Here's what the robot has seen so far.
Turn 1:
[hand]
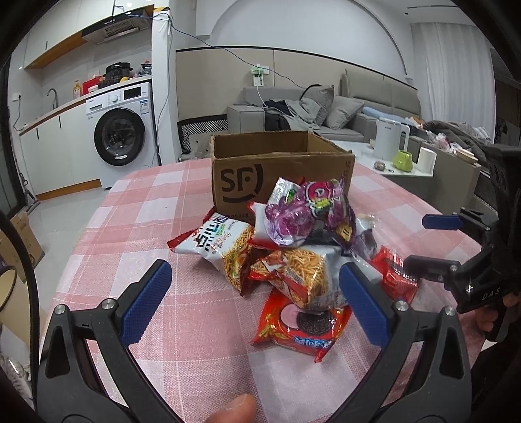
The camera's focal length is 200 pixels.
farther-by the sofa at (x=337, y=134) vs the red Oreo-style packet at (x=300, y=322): 1472 millimeters
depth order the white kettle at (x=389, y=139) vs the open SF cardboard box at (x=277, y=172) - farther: the white kettle
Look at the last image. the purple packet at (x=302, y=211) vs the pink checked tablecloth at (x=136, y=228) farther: the pink checked tablecloth
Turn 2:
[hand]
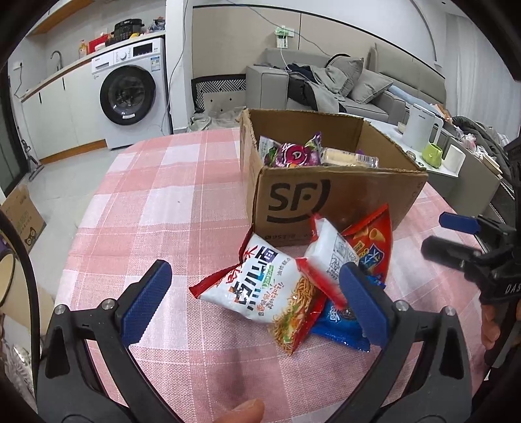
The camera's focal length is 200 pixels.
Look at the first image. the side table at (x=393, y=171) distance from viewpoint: 791 millimeters
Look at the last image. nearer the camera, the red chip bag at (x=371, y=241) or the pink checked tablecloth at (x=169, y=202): the red chip bag
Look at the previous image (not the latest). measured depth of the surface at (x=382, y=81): 2065 millimeters
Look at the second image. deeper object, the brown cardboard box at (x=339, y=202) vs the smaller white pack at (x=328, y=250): the brown cardboard box
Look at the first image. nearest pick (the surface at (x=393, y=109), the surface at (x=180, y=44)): the surface at (x=180, y=44)
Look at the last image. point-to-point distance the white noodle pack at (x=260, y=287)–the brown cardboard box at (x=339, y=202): 111 millimeters
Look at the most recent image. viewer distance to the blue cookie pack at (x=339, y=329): 142 millimeters
